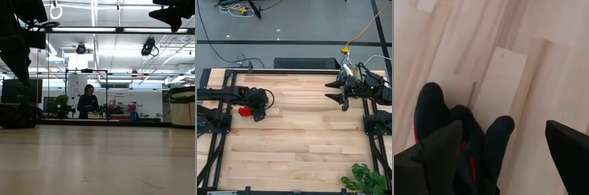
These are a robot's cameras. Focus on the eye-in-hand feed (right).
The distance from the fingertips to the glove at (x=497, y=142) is 60 mm.
